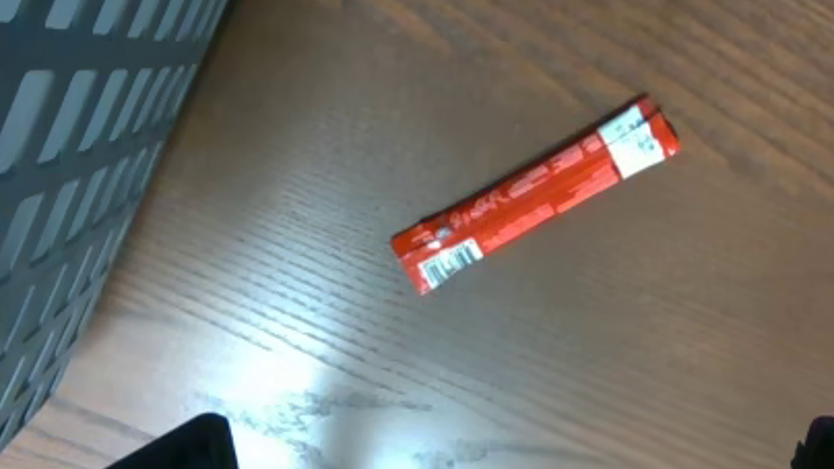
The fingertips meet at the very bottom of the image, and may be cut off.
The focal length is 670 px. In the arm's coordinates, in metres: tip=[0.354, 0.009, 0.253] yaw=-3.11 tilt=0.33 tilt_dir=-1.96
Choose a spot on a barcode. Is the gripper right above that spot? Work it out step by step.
Barcode: at (461, 255)
Spot straight below the gripper: (438, 200)
Error right in the picture: about 0.012 m
Error up in the picture: about -0.028 m
Picture right, in the arm's axes = (cos(yaw), sin(yaw)) = (cos(-3.11), sin(-3.11)) = (-1.000, -0.032)
Picture up, in the arm's axes = (-sin(yaw), cos(yaw)) = (0.032, -1.000)
Move = error right * picture right + error up * picture up = 0.012 * (-1.000, -0.032) + (-0.028) * (0.032, -1.000) = (-0.013, 0.028) m
New position = tip + move = (0.354, 0.009) + (-0.013, 0.028) = (0.341, 0.037) m
Distance to move = sqrt((-0.013)^2 + 0.028^2) = 0.031 m
Lined up (within 0.02 m)? 0.031 >= 0.02, so no
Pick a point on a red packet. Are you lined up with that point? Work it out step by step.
Red packet: at (626, 143)
Spot straight below the gripper: (438, 200)
Error right in the picture: about 0.098 m
Error up in the picture: about 0.031 m
Picture right, in the arm's axes = (cos(yaw), sin(yaw)) = (cos(-3.11), sin(-3.11)) = (-1.000, -0.032)
Picture up, in the arm's axes = (-sin(yaw), cos(yaw)) = (0.032, -1.000)
Move = error right * picture right + error up * picture up = 0.098 * (-1.000, -0.032) + 0.031 * (0.032, -1.000) = (-0.097, -0.034) m
New position = tip + move = (0.354, 0.009) + (-0.097, -0.034) = (0.257, -0.025) m
Distance to move = sqrt((-0.097)^2 + (-0.034)^2) = 0.103 m
Lined up (within 0.02 m)? 0.103 >= 0.02, so no
